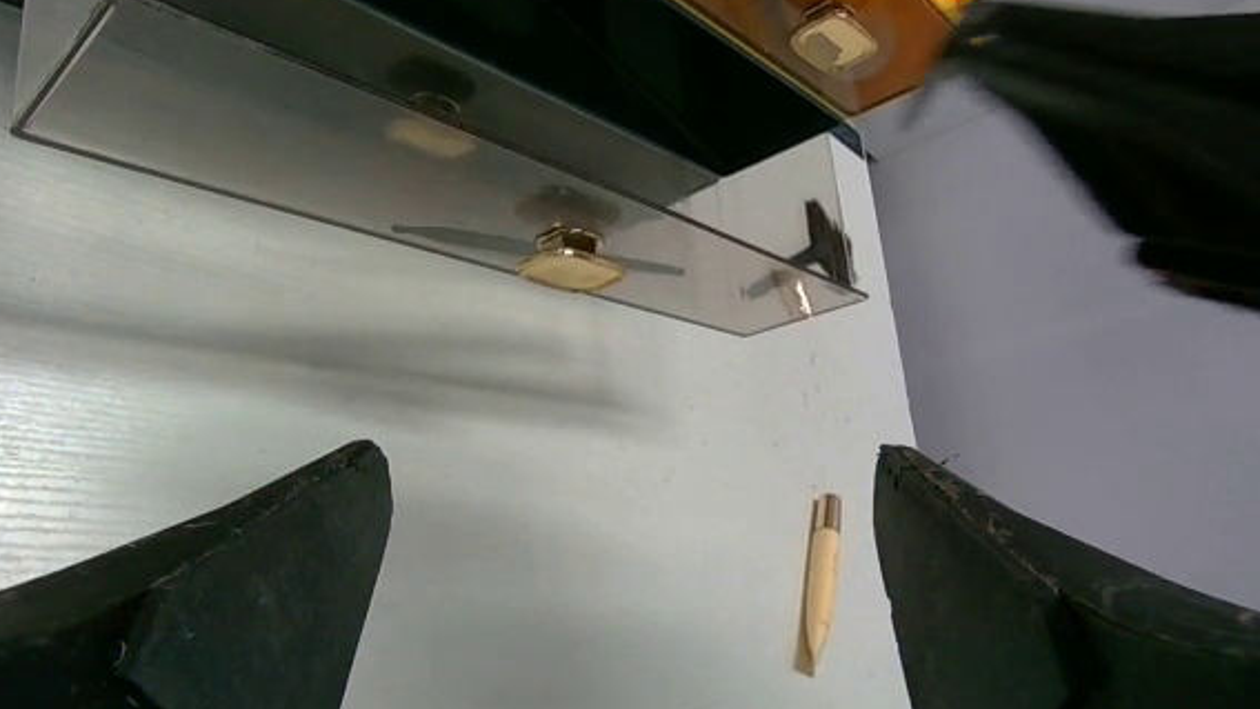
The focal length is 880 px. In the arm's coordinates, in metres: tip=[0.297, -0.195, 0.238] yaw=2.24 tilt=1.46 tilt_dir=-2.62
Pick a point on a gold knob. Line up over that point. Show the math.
Gold knob: at (832, 41)
Spot straight below the gripper: (95, 632)
Gap right in the picture ≈ 0.127 m
Gap up in the picture ≈ 0.225 m
Picture right, in the arm's axes = (cos(yaw), sin(yaw)) = (cos(2.24), sin(2.24)) = (-0.620, 0.784)
Picture up, in the arm's axes = (-sin(yaw), cos(yaw)) = (-0.784, -0.620)
Move = gap right × picture right + gap up × picture up = 0.127 × (-0.620, 0.784) + 0.225 × (-0.784, -0.620) = (-0.255, -0.040) m
Target = tip + move = (0.297, -0.195) + (-0.255, -0.040) = (0.042, -0.235) m
Distance to move = √((-0.255)² + (-0.040)²) = 0.258 m
Already lined up (within 0.02 m)? 0.258 ≥ 0.02, so no
